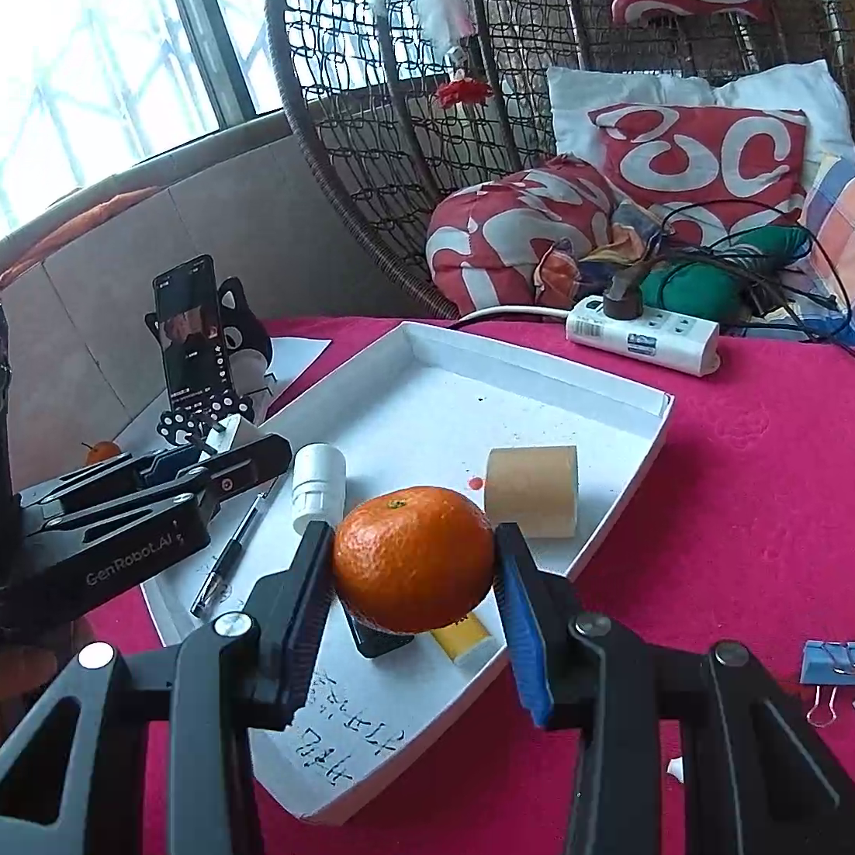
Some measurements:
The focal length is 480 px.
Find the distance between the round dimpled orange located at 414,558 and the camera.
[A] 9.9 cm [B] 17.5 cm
[A] 9.9 cm
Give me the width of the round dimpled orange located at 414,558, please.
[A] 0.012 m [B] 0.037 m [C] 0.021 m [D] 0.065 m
[B] 0.037 m
